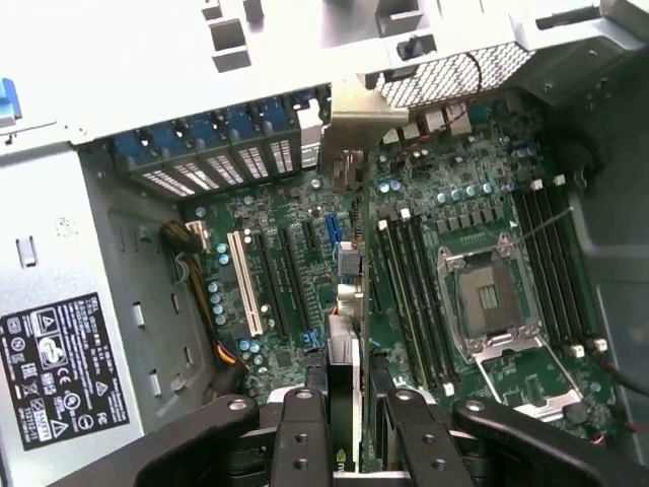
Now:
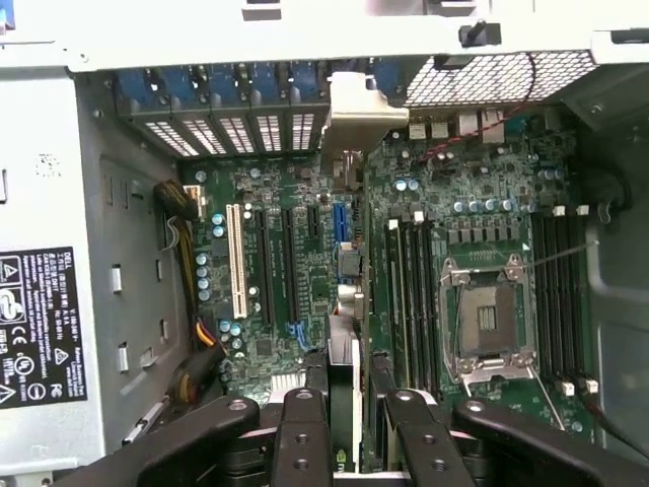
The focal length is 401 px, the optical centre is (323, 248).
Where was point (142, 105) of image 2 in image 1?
[137, 160]
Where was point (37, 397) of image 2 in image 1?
[86, 426]
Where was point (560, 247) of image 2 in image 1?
[545, 218]
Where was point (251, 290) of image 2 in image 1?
[263, 308]
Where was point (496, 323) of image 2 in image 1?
[498, 300]
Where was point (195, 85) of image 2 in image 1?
[179, 135]
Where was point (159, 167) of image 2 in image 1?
[161, 211]
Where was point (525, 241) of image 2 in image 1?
[512, 219]
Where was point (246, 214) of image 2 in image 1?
[247, 239]
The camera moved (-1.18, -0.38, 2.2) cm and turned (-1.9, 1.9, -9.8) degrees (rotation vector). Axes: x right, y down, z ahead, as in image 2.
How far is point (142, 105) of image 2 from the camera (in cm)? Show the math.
Match in image 1: (137, 160)
Lens distortion: small
Without the rotation = (137, 160) rotated by (1.9, -1.9, 9.8) degrees = (138, 112)
Parallax in y = 112 - 105 = 7 px, too small to triangulate
Depth ~ 20.0 cm
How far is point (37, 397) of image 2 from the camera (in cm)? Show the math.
Match in image 1: (86, 426)
Lens distortion: small
Without the rotation = (86, 426) rotated by (1.9, -1.9, 9.8) degrees = (45, 370)
Parallax in y = 370 - 397 = -27 px
Pixels from centre = 370 - 248 = 122 px
Depth = (focal length * move down - pixels from centre * move ahead) / parallax = (401 * (-0.38) - 122 * 2.2) / (-27) = (-152.38 - 268.4) / (-27) = -420.78 / (-27) = 15.6 cm
